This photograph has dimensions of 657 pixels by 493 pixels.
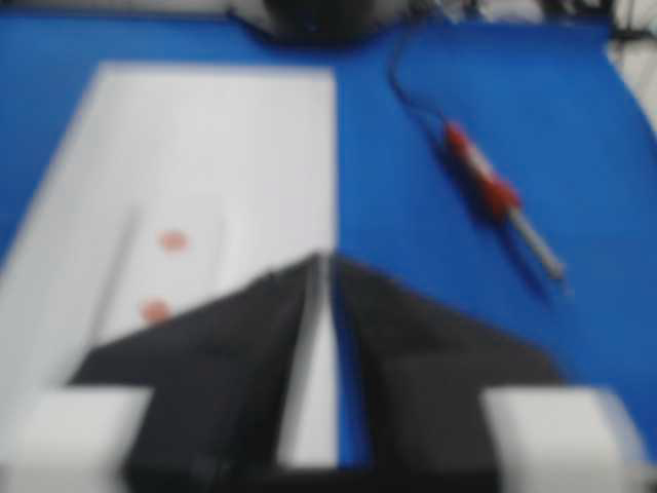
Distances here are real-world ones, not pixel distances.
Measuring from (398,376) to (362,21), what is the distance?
1.970ft

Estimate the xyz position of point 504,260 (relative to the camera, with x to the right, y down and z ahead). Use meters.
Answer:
(0.129, 0.013, 0.449)

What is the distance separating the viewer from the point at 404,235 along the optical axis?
0.46m

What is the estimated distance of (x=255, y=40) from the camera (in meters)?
0.64

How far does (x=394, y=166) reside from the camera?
0.52 metres

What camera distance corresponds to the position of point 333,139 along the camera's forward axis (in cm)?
53.5

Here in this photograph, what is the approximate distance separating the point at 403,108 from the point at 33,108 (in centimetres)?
31.5

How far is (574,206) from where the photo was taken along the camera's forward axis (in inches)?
19.50

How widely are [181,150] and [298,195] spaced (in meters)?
0.10

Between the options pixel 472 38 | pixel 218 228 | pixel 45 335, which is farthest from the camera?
pixel 472 38

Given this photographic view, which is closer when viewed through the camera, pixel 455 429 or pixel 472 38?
pixel 455 429

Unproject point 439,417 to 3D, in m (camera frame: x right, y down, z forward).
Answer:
(0.016, 0.023, 0.087)

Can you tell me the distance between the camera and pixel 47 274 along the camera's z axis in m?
0.41

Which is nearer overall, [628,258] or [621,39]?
[628,258]

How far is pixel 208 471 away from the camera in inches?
3.32

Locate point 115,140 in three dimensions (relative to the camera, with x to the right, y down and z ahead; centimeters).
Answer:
(-16.0, -8.0, 51.7)

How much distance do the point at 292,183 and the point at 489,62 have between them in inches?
10.81

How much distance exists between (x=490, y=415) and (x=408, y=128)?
49.2cm

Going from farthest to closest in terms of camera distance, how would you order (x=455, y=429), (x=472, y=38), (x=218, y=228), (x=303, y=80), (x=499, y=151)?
(x=472, y=38), (x=303, y=80), (x=499, y=151), (x=218, y=228), (x=455, y=429)

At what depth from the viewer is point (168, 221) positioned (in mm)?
435

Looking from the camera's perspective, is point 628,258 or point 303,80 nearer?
point 628,258

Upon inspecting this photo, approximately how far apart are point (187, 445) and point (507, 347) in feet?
0.15

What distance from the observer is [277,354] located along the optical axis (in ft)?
0.33
